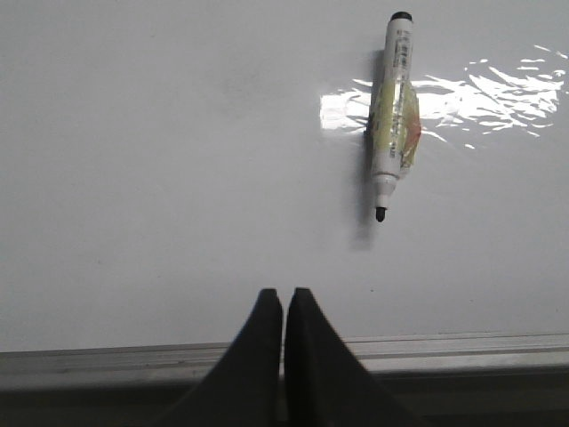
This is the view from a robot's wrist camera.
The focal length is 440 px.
- range the white marker near (391, 116) to the whiteboard near (161, 160): 13.6 cm.
- the white marker near (391, 116) depth from viewpoint: 24.3 cm.
- lens-to-whiteboard near (161, 160) distance: 26.2 cm.
- the spot at (292, 80) minus the spot at (337, 377) depth: 20.7 cm.
- lens-to-spot at (98, 189) distance: 25.5 cm.
